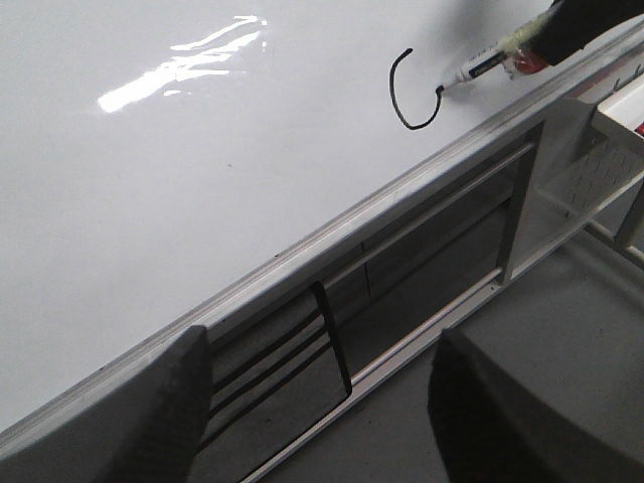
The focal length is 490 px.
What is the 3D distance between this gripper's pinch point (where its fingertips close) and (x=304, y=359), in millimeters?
428

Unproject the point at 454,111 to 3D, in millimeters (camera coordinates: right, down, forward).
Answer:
(106, -89, 402)

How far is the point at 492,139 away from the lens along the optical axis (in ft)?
1.367

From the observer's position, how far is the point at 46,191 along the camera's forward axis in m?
0.294

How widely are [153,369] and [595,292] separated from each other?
4.358 ft

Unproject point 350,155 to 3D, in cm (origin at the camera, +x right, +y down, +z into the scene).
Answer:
(2.1, -4.9, 37.2)

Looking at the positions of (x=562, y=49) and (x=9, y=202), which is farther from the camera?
(x=562, y=49)

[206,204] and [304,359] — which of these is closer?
[206,204]

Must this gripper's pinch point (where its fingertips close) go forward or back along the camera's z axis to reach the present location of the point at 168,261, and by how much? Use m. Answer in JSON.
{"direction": "forward", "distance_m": 0.213}

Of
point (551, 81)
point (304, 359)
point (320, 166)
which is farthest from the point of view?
point (304, 359)

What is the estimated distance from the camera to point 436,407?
0.107 metres

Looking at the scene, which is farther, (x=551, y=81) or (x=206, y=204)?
(x=551, y=81)

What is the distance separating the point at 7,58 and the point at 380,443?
1.003 m

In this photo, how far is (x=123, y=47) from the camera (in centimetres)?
29.6

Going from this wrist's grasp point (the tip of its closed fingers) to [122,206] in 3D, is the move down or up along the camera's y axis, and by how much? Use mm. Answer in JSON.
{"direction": "up", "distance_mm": 42}

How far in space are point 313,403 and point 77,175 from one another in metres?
0.426

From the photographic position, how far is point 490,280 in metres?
0.771

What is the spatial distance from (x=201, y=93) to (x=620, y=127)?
19.90 inches

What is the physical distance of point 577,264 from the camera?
4.153 feet

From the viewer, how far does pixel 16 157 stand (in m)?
0.284

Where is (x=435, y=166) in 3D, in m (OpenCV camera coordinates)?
(0.091, -0.044, 0.401)

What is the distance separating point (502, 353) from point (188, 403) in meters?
1.173

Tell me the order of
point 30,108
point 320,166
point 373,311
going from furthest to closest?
point 373,311 → point 320,166 → point 30,108

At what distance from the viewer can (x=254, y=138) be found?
1.112 ft

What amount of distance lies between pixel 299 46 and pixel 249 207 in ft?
0.380

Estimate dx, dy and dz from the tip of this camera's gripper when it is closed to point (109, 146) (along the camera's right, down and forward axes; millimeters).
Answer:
(-129, -78, 186)

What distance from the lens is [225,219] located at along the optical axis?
1.117 feet
